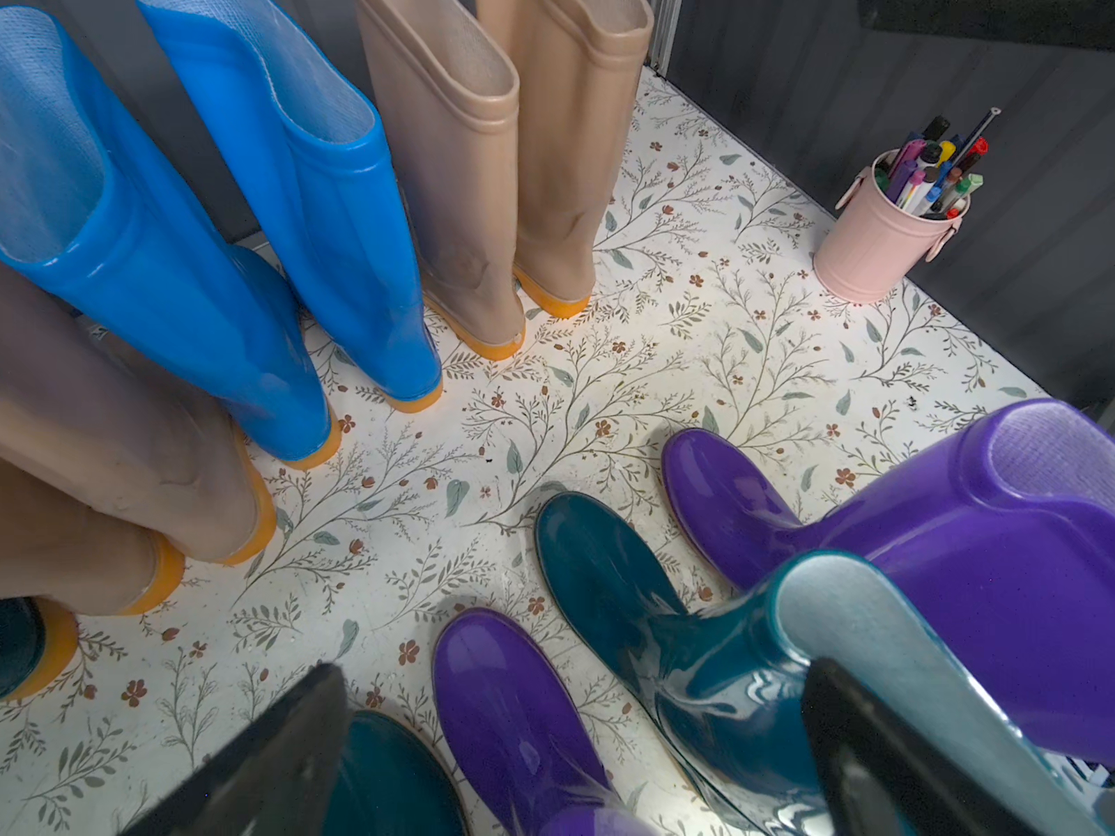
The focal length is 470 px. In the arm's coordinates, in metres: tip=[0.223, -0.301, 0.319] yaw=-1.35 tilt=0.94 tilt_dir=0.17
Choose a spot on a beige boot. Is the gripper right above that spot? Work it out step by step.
Beige boot: pixel (443, 76)
Where the gripper would land: (544, 675)
Gap right in the image ≈ -0.062 m
Gap up in the image ≈ 0.251 m
Image right, in the arm's axes = (cos(yaw), sin(yaw)) = (cos(-1.35), sin(-1.35)) = (0.219, -0.976)
Image up, in the arm's axes = (-sin(yaw), cos(yaw)) = (0.976, 0.219)
Move = gap right × image right + gap up × image up = -0.062 × (0.219, -0.976) + 0.251 × (0.976, 0.219) = (0.231, 0.115) m
Target = tip + move = (0.223, -0.301) + (0.231, 0.115) = (0.454, -0.186) m
Length of the move = √(0.231² + 0.115²) = 0.258 m
Lined up (within 0.02 m)? 0.258 ≥ 0.02, so no
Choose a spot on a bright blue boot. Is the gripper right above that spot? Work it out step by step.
Bright blue boot: pixel (295, 126)
Where the gripper would land: (544, 675)
Gap right in the image ≈ -0.121 m
Gap up in the image ≈ 0.202 m
Image right, in the arm's axes = (cos(yaw), sin(yaw)) = (cos(-1.35), sin(-1.35)) = (0.219, -0.976)
Image up, in the arm's axes = (-sin(yaw), cos(yaw)) = (0.976, 0.219)
Move = gap right × image right + gap up × image up = -0.121 × (0.219, -0.976) + 0.202 × (0.976, 0.219) = (0.171, 0.162) m
Target = tip + move = (0.223, -0.301) + (0.171, 0.162) = (0.394, -0.139) m
Length of the move = √(0.171² + 0.162²) = 0.236 m
Lined up (within 0.02 m)? 0.236 ≥ 0.02, so no
